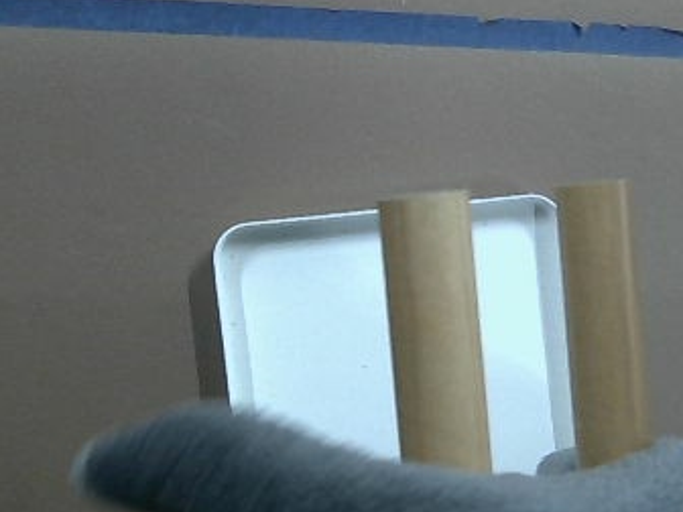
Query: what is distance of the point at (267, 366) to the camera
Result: Around 0.278 m
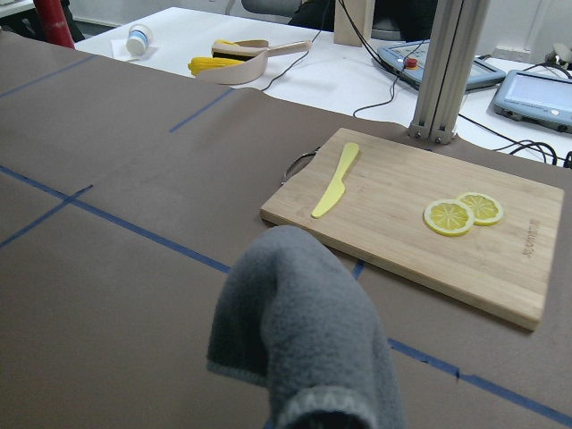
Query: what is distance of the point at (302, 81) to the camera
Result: Around 1.090 m
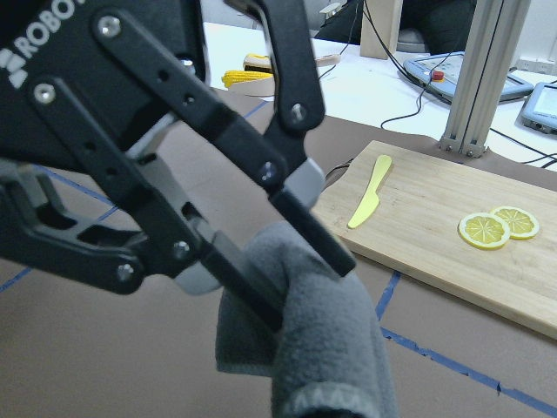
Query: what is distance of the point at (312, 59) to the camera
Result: Around 0.136 m
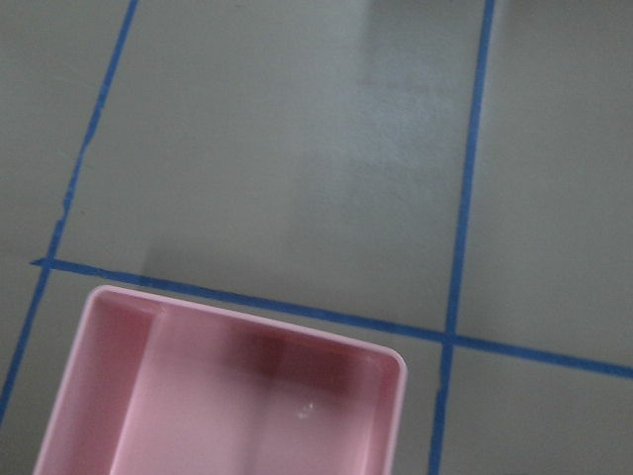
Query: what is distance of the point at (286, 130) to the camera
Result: Around 0.485 m
